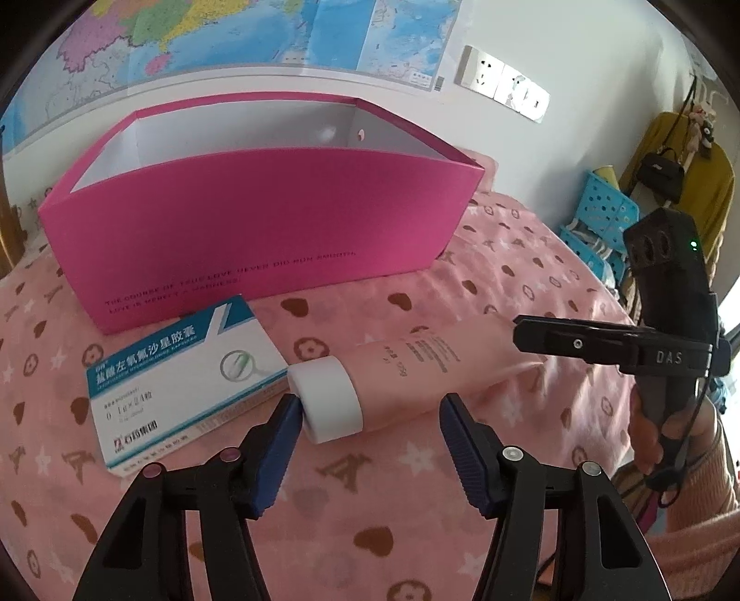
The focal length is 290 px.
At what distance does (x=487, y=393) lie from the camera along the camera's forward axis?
0.586 ft

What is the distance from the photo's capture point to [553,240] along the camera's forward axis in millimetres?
397

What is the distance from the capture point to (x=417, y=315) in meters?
0.212

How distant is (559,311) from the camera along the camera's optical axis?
264mm

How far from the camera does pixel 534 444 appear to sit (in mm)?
158

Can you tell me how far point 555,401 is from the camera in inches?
7.17

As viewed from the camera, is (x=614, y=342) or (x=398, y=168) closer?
(x=614, y=342)

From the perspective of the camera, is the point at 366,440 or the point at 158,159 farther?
the point at 158,159

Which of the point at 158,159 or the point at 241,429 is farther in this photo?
the point at 158,159

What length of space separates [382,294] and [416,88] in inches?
14.43

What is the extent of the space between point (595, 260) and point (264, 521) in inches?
37.66

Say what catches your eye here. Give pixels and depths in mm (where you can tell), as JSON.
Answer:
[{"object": "pink sleeve", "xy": [711, 487]}, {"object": "blue-and-white medicine box", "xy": [176, 370], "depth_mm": 121}, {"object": "white cap", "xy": [329, 397], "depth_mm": 111}, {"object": "open magenta box", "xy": [258, 231], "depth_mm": 146}, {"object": "pink tube", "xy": [406, 370], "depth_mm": 125}]

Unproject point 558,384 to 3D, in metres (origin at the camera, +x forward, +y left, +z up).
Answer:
(0.194, -0.153, -0.049)

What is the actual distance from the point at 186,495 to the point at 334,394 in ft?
0.228

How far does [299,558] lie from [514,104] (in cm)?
68.0

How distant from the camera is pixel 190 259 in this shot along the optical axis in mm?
135

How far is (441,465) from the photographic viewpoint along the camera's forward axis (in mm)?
141

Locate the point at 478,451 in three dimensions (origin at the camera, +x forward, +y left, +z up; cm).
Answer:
(7.5, -3.2, -3.8)
